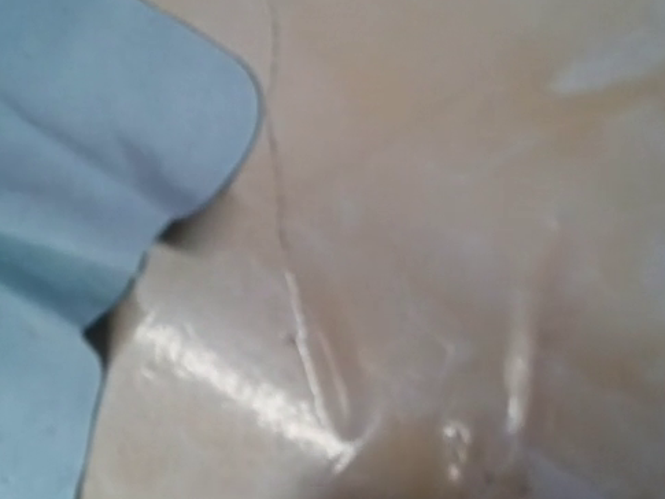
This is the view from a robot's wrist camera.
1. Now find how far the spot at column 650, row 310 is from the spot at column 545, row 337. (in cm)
1.5 cm
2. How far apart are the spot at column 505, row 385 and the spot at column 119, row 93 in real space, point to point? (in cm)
8.0 cm
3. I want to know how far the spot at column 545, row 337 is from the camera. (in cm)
9.7 cm
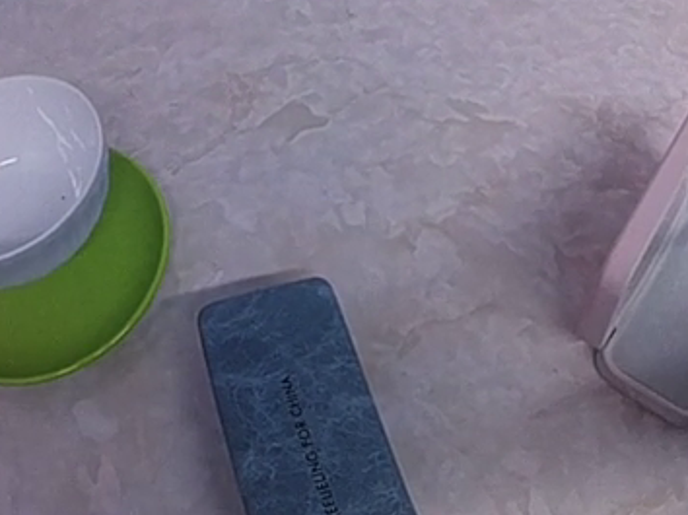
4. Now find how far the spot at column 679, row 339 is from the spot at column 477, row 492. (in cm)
14.6 cm
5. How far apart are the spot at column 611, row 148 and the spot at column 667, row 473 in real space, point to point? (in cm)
21.6 cm
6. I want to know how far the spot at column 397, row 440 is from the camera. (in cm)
31.8 cm
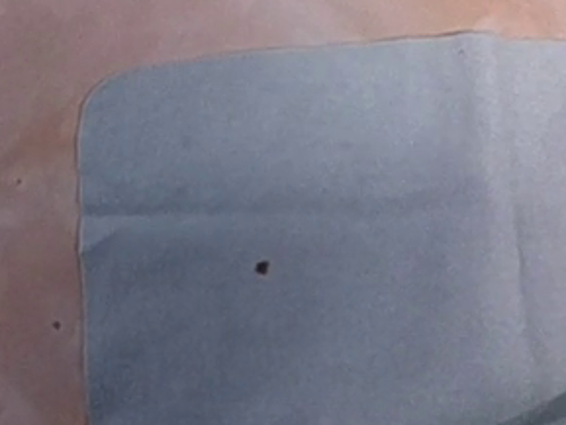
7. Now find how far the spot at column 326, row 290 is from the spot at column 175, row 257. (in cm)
2.5 cm
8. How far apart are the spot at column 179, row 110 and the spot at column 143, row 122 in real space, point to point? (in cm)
0.6 cm
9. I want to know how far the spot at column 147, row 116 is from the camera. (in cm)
11.5 cm
